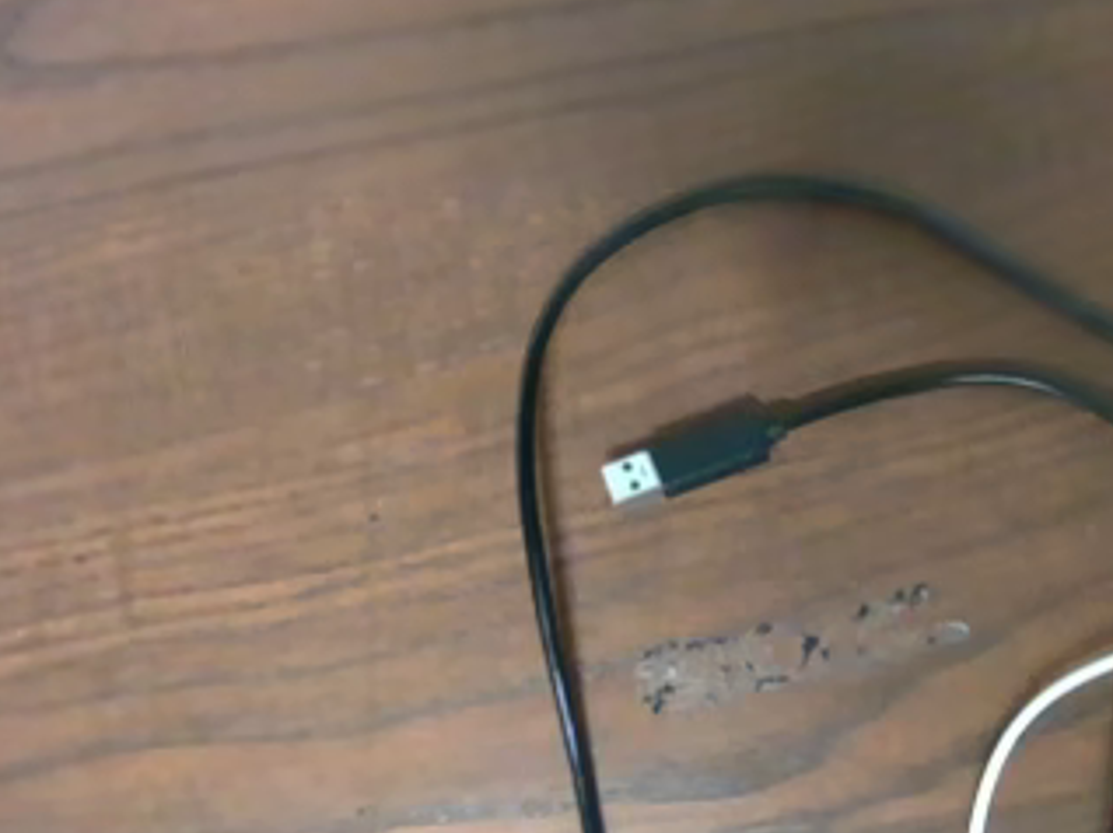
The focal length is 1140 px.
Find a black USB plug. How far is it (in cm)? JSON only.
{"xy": [726, 439], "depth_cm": 28.1}
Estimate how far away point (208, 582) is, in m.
0.295
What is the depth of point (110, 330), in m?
0.301
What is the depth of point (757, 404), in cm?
28.4
